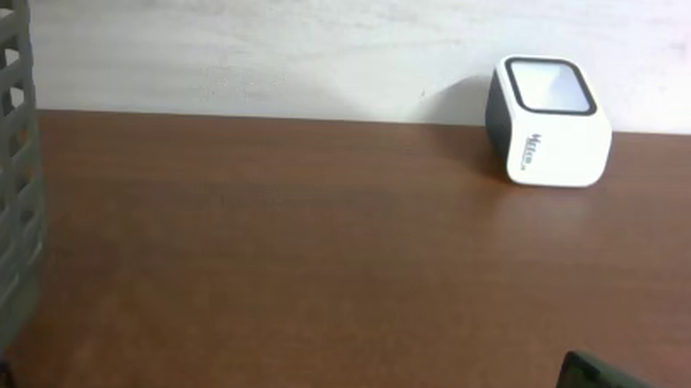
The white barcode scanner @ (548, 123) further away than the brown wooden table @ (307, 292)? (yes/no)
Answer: Yes.
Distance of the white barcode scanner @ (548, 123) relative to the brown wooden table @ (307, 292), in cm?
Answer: 27.8 cm.
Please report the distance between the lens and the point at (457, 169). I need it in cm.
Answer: 54.8 cm.
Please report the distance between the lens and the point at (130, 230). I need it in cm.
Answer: 41.2 cm.
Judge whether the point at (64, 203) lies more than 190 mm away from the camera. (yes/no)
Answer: Yes.
